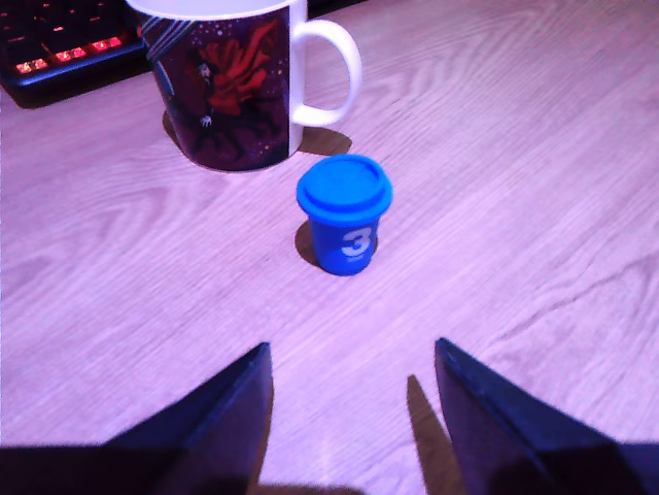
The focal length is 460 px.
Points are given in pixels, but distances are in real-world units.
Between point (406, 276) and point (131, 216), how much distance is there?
13.3cm

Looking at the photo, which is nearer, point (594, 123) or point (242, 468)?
point (242, 468)

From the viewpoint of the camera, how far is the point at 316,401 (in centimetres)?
15.7

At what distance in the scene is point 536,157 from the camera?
255 millimetres

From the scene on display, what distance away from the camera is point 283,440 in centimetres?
14.9

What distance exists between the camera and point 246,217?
223mm

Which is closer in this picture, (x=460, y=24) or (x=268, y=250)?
(x=268, y=250)

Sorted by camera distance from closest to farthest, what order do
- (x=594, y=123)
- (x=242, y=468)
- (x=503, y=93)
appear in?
(x=242, y=468)
(x=594, y=123)
(x=503, y=93)

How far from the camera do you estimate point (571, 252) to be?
20.5 cm

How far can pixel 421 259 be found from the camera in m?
0.203

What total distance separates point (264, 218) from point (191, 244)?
36mm

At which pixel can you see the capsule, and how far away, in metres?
[344,212], 0.168 metres

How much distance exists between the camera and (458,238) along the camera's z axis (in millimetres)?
212

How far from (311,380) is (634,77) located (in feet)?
1.023

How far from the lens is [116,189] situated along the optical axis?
0.782ft

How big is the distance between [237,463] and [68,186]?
19.8 centimetres

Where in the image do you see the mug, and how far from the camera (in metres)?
(231, 88), 0.211 metres

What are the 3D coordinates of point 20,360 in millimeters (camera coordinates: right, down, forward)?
(-113, 40, 169)

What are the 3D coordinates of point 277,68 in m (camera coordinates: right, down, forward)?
(-0.025, -0.084, 0.214)
